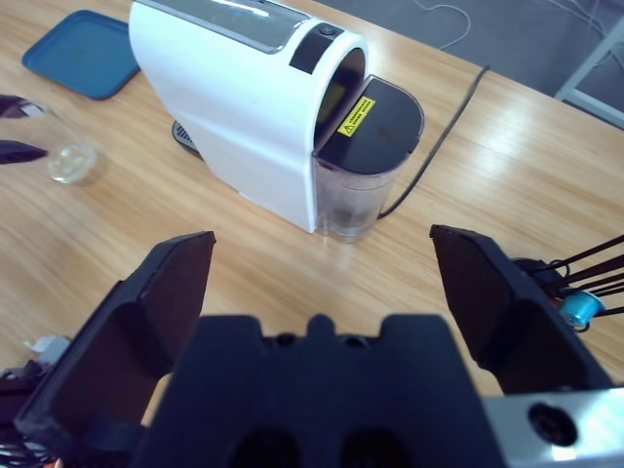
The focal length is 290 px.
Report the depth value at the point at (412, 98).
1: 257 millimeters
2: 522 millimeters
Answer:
1: 257 millimeters
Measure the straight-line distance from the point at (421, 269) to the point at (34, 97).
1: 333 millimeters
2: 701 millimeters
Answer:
2: 701 millimeters
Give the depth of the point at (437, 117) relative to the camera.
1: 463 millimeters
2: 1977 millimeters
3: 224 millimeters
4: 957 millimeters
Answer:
1: 463 millimeters
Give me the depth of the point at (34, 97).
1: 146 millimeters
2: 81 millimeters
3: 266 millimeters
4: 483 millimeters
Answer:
4: 483 millimeters
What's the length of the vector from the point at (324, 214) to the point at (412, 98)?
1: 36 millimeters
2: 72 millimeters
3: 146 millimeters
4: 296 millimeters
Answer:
3: 146 millimeters
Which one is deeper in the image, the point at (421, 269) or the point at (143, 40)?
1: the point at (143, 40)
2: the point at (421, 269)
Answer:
2: the point at (421, 269)
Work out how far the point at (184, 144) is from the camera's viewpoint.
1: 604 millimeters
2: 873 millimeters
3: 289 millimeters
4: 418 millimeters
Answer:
4: 418 millimeters
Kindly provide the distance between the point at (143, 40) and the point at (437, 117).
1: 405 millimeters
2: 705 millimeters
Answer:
1: 405 millimeters
